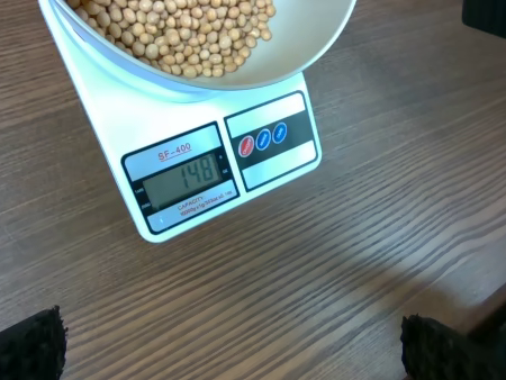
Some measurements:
For alignment with the display, is a left correction of the hand required? Yes or no? -> Yes
If I'm looking through this camera, how far away is the display? Roughly is fine. -> 24 cm
How far forward must the end effector still travel before its fingertips come level with the scale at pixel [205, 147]? Roughly is fine. -> 16 cm
To center the gripper on the scale, go left or right? -> Left
